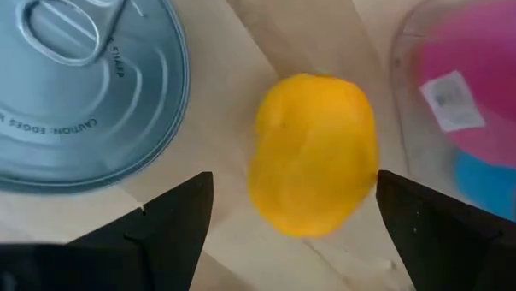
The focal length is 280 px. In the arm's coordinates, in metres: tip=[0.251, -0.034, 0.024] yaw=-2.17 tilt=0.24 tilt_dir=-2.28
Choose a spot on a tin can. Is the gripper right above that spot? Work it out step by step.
Tin can: pixel (81, 85)
Where the gripper would land: (298, 182)
Gap right in the picture ≈ -0.071 m
Gap up in the picture ≈ 0.040 m
Picture right, in the arm's axes = (cos(yaw), sin(yaw)) = (cos(-2.17), sin(-2.17)) = (-0.564, -0.826)
Picture up, in the arm's axes = (-sin(yaw), cos(yaw)) = (0.826, -0.564)
Move = gap right * picture right + gap up * picture up = -0.071 * (-0.564, -0.826) + 0.040 * (0.826, -0.564) = (0.073, 0.036) m
New position = tip + move = (0.251, -0.034) + (0.073, 0.036) = (0.324, 0.002) m
Length of the move = sqrt(0.073^2 + 0.036^2) = 0.081 m
Lined up (within 0.02 m)? 0.081 >= 0.02, so no
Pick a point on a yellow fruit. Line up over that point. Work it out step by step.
Yellow fruit: pixel (315, 154)
Where the gripper would land: (298, 182)
Gap right in the picture ≈ 0.002 m
Gap up in the picture ≈ 0.016 m
Picture right, in the arm's axes = (cos(yaw), sin(yaw)) = (cos(-2.17), sin(-2.17)) = (-0.564, -0.826)
Picture up, in the arm's axes = (-sin(yaw), cos(yaw)) = (0.826, -0.564)
Move = gap right * picture right + gap up * picture up = 0.002 * (-0.564, -0.826) + 0.016 * (0.826, -0.564) = (0.012, -0.011) m
New position = tip + move = (0.251, -0.034) + (0.012, -0.011) = (0.263, -0.045) m
Length of the move = sqrt(0.012^2 + (-0.011)^2) = 0.016 m
Lined up already (within 0.02 m)? 0.016 < 0.02, so yes
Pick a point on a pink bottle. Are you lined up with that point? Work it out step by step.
Pink bottle: pixel (478, 94)
Where the gripper would land: (298, 182)
Gap right in the picture ≈ 0.080 m
Gap up in the picture ≈ 0.030 m
Picture right, in the arm's axes = (cos(yaw), sin(yaw)) = (cos(-2.17), sin(-2.17)) = (-0.564, -0.826)
Picture up, in the arm's axes = (-sin(yaw), cos(yaw)) = (0.826, -0.564)
Move = gap right * picture right + gap up * picture up = 0.080 * (-0.564, -0.826) + 0.030 * (0.826, -0.564) = (-0.020, -0.083) m
New position = tip + move = (0.251, -0.034) + (-0.020, -0.083) = (0.231, -0.117) m
Length of the move = sqrt((-0.020)^2 + (-0.083)^2) = 0.085 m
Lined up (within 0.02 m)? 0.085 >= 0.02, so no
